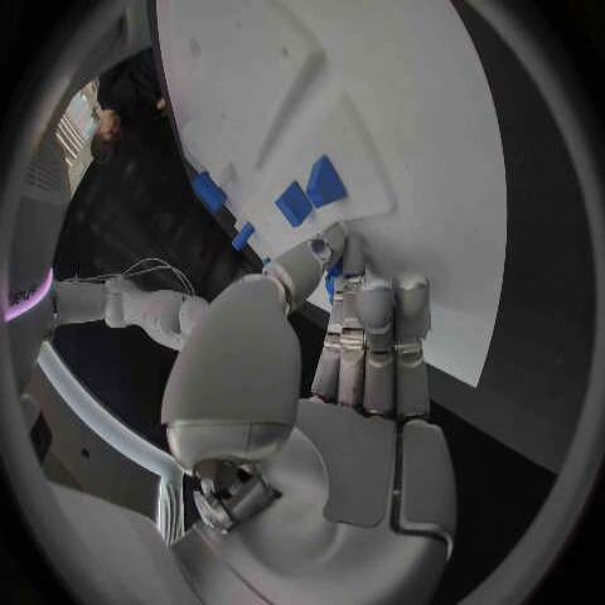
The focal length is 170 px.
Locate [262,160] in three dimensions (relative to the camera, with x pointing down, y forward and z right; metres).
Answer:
(-0.094, 0.122, -0.036)

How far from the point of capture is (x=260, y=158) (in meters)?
0.115

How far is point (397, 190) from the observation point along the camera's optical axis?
0.233 ft

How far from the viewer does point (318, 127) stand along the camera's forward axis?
0.220ft

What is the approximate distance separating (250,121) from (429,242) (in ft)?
0.418

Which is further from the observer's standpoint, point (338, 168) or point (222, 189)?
point (222, 189)

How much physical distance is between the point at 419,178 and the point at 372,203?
27 mm

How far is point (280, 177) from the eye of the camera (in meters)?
0.122

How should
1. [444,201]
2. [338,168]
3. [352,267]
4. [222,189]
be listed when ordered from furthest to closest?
[222,189] → [352,267] → [338,168] → [444,201]

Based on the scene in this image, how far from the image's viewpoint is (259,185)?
0.158 m

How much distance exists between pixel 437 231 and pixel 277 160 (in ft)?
0.371

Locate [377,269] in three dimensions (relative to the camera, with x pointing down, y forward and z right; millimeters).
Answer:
(-21, 128, 57)

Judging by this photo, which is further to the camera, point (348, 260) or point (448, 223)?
point (348, 260)

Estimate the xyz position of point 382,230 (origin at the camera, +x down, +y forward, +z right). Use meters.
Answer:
(-0.036, 0.097, 0.048)

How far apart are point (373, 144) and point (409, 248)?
0.176ft

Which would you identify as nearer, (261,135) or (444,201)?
(444,201)

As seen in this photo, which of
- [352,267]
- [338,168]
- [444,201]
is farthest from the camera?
[352,267]

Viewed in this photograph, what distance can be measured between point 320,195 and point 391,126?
4.2cm

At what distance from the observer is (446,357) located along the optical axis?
129 millimetres

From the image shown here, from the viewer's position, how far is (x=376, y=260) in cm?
12.2

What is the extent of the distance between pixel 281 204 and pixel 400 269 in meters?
0.090

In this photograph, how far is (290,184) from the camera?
108 millimetres

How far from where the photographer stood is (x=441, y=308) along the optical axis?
0.328 feet
